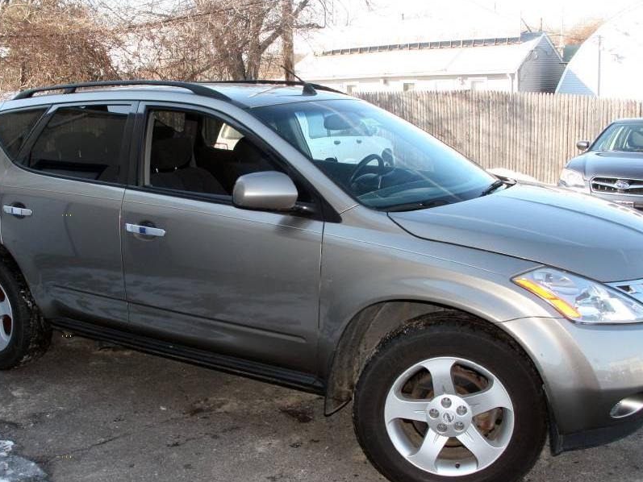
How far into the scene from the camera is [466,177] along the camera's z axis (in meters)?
4.26

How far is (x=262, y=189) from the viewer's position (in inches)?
135

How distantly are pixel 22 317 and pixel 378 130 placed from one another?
2.47 m

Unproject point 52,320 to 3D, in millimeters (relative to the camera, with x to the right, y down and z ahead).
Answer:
(-1653, 488, 4592)

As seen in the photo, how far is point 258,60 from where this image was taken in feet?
65.6

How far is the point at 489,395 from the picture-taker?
312cm

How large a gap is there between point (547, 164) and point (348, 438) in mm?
13731

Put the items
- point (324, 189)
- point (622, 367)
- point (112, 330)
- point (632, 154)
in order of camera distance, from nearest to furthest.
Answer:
point (622, 367)
point (324, 189)
point (112, 330)
point (632, 154)

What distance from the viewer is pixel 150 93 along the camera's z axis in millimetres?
4280

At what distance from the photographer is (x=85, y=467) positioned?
143 inches

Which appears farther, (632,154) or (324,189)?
(632,154)

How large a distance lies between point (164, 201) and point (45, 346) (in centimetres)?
154

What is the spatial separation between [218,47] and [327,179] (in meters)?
16.0

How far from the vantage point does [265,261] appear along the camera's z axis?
365 centimetres

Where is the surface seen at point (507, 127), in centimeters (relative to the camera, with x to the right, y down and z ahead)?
(419, -256, 1700)

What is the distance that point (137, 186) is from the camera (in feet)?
13.6

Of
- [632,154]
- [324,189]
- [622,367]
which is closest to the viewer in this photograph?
[622,367]

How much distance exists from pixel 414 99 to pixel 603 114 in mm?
4553

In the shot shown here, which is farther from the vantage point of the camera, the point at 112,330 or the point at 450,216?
the point at 112,330

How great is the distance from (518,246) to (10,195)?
3153 mm

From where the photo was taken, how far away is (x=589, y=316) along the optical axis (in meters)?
3.01

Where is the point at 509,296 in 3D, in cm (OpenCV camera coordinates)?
(76, 22, 305)

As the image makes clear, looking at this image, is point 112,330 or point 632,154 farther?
point 632,154
